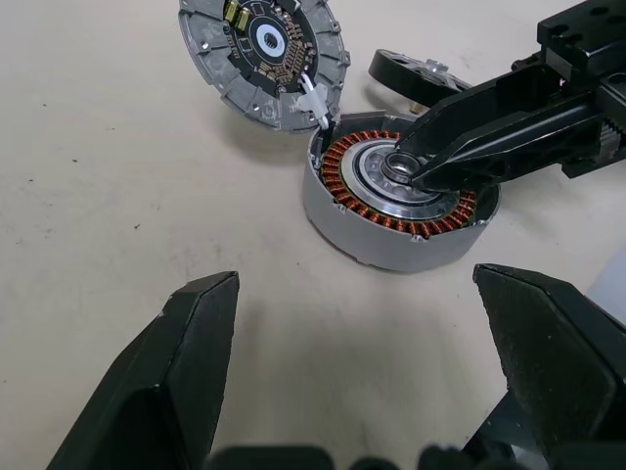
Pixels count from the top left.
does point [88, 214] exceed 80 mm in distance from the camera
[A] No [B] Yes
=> [B]
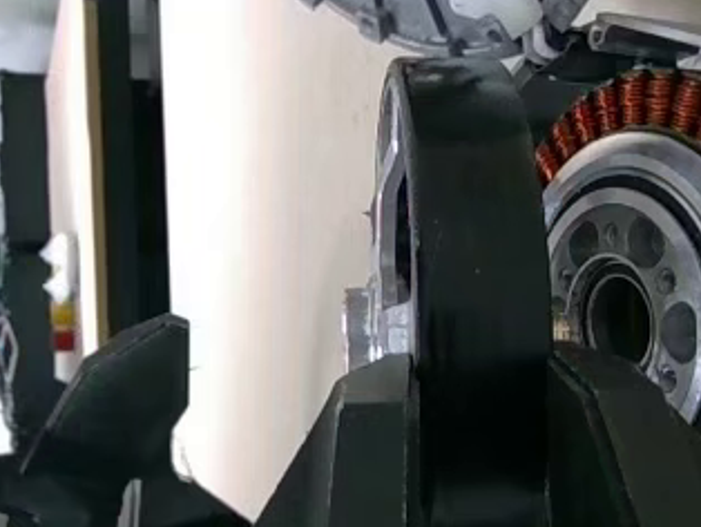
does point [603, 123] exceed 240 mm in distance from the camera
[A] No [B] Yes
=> [A]
